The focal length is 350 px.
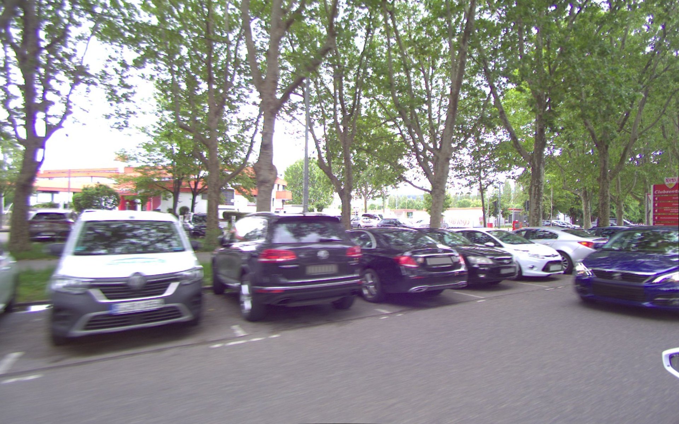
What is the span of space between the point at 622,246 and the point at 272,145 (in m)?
8.77

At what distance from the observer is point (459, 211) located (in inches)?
2666

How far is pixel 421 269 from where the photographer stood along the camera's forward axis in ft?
21.2

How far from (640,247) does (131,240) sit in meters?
9.36

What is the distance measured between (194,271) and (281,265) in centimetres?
126

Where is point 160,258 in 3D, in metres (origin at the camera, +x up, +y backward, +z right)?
(-0.57, -4.75, -2.49)

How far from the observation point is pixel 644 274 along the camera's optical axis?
19.5 feet

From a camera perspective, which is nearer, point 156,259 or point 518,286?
point 156,259

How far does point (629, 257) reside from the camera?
625cm

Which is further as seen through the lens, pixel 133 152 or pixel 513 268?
pixel 133 152

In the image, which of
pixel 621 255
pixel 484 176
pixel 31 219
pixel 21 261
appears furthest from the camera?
pixel 484 176

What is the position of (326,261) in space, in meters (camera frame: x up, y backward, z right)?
(-0.70, -5.35, -0.24)

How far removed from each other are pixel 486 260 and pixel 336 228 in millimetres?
4337

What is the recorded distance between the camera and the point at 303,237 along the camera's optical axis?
530cm

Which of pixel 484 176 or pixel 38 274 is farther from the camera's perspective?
pixel 484 176

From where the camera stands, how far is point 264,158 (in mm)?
10084

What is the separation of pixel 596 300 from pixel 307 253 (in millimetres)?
5652

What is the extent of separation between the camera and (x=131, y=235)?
251 inches

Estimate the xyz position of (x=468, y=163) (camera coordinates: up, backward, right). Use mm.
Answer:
(4367, -30843, 11151)

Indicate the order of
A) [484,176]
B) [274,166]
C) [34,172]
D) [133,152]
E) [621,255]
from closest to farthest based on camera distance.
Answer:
[621,255] → [274,166] → [34,172] → [484,176] → [133,152]

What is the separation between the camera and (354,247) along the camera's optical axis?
5.68 meters

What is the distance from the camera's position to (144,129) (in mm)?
32642

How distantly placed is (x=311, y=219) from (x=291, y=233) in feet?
1.28
